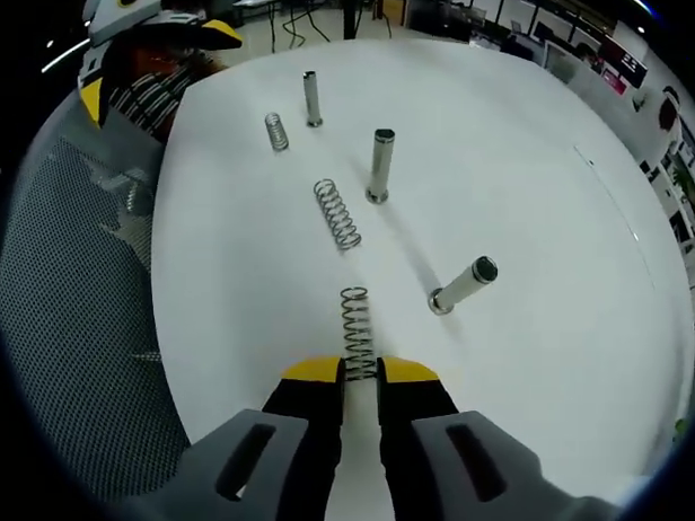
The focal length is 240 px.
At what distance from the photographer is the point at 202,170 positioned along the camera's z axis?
19.3 cm

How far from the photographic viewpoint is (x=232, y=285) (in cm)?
14.5

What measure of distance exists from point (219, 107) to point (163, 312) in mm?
281

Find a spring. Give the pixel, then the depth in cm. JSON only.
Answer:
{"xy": [357, 320], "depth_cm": 13.5}

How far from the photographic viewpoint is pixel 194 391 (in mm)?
115

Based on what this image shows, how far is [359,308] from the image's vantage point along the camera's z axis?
0.14 meters

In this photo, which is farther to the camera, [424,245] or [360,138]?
[360,138]

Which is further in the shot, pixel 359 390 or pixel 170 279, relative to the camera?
pixel 170 279

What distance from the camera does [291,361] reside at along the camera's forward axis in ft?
0.41

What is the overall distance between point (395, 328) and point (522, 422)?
0.388 feet

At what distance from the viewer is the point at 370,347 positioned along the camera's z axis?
0.13 meters

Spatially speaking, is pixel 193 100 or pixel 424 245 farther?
pixel 193 100

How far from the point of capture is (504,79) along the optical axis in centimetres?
31.8

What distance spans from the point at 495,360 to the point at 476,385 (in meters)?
0.02

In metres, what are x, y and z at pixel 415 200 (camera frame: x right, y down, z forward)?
(0.051, -0.045, 0.170)

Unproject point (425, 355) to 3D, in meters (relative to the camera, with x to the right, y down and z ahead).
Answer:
(0.045, 0.055, 0.125)

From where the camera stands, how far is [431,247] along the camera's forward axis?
0.15m

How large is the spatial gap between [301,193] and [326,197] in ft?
0.07
